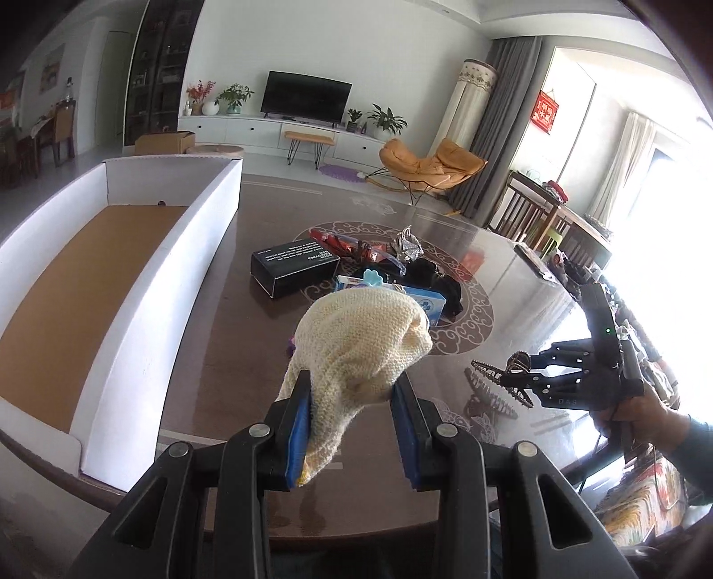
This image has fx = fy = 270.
Operator: Give me the depth of the point at (349, 126). I need it in centimetres.
Robot: 262.2 centimeters
Operator: Tell me the distance from the viewpoint to the point at (401, 423). I need it in centimetres.
Robot: 8.9 centimeters
Operator: Which is nearer to us in this shot, the point at (570, 254) or the point at (479, 168)?
Robot: the point at (479, 168)
Operator: If I drew a straight line from the point at (479, 168) to the point at (570, 254), how long would it be, in centimetres?
Robot: 164.1 centimeters
Operator: Could you work out the distance between the point at (401, 423) and the point at (534, 280), in centimetres?
Robot: 75.5 centimeters
Operator: closest to cam between the point at (293, 400) and the point at (303, 541)?
Robot: the point at (293, 400)
